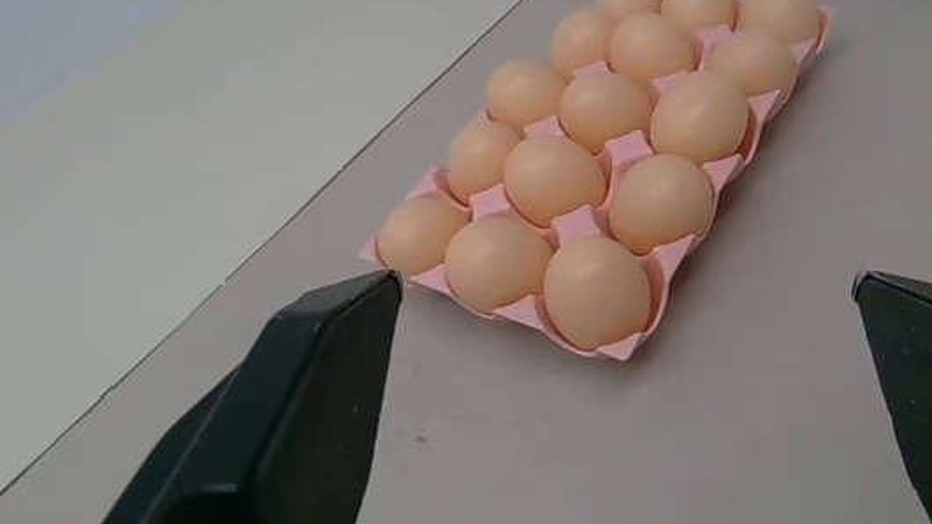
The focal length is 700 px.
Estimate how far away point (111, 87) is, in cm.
54.7
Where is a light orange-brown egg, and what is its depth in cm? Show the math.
Pixel: (498, 257)
Opposite edges: (447, 280), (544, 243)
Apparent size = √((544 − 447)² + (280 − 243)²) = 104 px
Actual size ≈ 4.0 cm
Distance from the camera = focal length × actual size / apparent size = 700 × 4.0 / 104 = 26.9 cm
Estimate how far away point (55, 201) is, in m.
0.45
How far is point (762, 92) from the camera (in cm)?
29.5
